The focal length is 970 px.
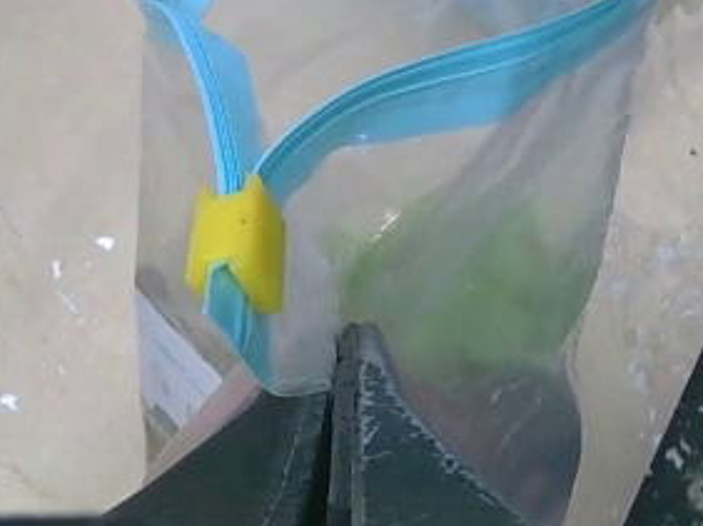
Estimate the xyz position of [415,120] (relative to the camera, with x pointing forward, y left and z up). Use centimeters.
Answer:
(13.9, -0.9, 2.1)

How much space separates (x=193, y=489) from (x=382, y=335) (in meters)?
0.073

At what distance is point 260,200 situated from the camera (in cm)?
11.0

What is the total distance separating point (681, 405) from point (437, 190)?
260mm

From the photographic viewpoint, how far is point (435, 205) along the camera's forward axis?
15.4 centimetres

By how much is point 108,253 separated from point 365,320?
27.1cm

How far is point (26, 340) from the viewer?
391 millimetres

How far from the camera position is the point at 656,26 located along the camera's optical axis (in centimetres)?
42.5

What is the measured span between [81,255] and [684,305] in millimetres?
245

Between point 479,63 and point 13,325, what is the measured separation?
0.300 m

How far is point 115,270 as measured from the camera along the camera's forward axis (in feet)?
1.308

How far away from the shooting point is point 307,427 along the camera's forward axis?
103 millimetres

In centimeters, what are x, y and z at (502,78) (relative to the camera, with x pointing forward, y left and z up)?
(14.6, -2.3, 2.8)

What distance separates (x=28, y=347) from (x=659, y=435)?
247 millimetres

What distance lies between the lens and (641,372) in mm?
379

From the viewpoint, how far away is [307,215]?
0.126 metres

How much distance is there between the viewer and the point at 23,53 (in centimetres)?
43.1

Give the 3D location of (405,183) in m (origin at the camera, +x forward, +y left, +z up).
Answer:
(0.146, -0.008, 0.012)
